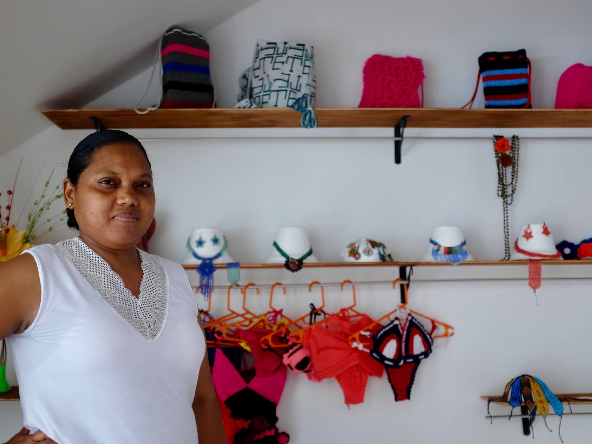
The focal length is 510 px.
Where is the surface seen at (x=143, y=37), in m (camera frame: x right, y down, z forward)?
(-0.70, -0.85, 2.35)

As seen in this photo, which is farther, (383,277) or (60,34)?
(383,277)

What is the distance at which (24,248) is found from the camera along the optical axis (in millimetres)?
2220

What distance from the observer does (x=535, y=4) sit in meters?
2.76

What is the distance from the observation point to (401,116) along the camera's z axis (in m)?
2.45

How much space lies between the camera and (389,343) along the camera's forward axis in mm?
2390

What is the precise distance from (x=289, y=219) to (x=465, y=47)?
132 centimetres

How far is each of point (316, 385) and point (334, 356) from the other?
274mm

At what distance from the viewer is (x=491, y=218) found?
8.71 ft

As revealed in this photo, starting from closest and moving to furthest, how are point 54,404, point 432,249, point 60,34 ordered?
point 54,404 < point 60,34 < point 432,249

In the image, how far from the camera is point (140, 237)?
1.14 m

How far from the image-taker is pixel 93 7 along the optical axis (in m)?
1.88

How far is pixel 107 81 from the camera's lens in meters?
2.46

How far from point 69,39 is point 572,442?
2.95 meters

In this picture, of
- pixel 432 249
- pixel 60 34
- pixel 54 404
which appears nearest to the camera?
pixel 54 404

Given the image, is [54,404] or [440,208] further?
[440,208]

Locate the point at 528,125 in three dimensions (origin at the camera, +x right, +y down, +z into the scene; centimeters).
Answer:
(120, -50, 264)

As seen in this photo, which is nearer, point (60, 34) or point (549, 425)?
point (60, 34)

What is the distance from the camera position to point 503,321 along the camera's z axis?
2596 mm

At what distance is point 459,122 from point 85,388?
218 centimetres

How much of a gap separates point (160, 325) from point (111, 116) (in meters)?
1.60

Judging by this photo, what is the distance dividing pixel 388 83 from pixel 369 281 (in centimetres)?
98

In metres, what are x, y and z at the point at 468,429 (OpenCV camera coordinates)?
(0.86, 1.03, 2.54)
